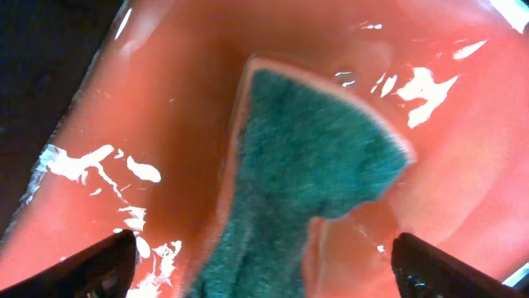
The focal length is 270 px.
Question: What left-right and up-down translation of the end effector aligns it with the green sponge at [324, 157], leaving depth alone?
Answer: right by 0.8 in, up by 1.2 in

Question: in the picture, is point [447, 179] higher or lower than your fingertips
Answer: higher

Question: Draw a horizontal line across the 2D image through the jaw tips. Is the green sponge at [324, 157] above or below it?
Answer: above

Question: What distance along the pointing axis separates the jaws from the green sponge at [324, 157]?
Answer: 0.3 in

